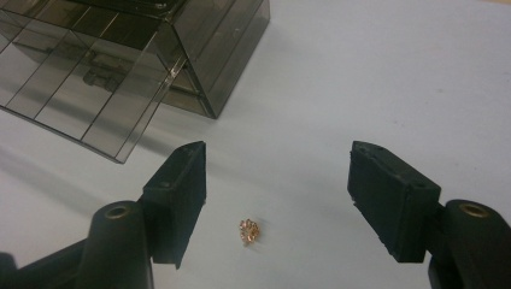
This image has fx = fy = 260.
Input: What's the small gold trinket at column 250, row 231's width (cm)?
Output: 1.4 cm.
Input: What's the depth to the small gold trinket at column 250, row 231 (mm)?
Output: 183 mm.
